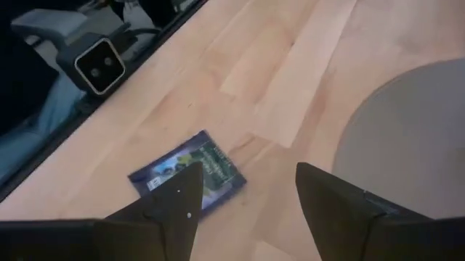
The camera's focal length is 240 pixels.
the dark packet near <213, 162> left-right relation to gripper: left
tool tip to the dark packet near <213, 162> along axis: 8.0 cm
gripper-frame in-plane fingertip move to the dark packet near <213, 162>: 2.4 cm to the left / 3.8 cm down
